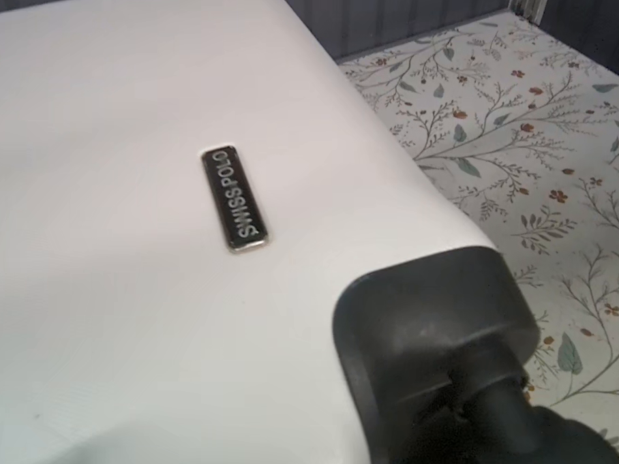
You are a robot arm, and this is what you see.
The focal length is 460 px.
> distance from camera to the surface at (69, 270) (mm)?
154 mm
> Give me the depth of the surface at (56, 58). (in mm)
250 mm
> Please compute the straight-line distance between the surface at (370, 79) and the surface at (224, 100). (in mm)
438 mm
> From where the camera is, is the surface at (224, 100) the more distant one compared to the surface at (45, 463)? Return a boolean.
true
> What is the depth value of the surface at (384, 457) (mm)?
136 mm
